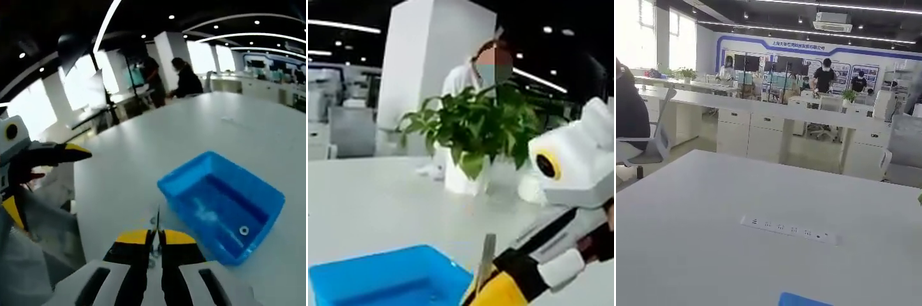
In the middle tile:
[request] If I'm looking through this camera, how far away is the potted plant seen at [475, 137]? Use a full sentence.
[reply] The picture puts the potted plant seen at [475, 137] at a depth of 753 millimeters.
[request] Which one is closer up, point [378, 271] or point [436, 215]? Use a full sentence.
[reply] Measured from the camera, the closer of point [378, 271] and point [436, 215] is point [378, 271].
[request] Estimate the camera's range to point [566, 295]. Tell me briefly.
[reply] The picture puts point [566, 295] at a depth of 388 millimeters.
[request] How far does the blue container seen at [388, 298] lie from the point of view of this shot? Use a full sentence.
[reply] The camera depth at the blue container seen at [388, 298] is 321 millimeters.
[request] what is distance of point [527, 155] to the camera
Tell me briefly.
[reply] The z-distance from the camera to point [527, 155] is 822 millimeters.
[request] What distance separates point [460, 218] from the camera? Tell me briefly.
[reply] The range from the camera to point [460, 218] is 653 millimeters.
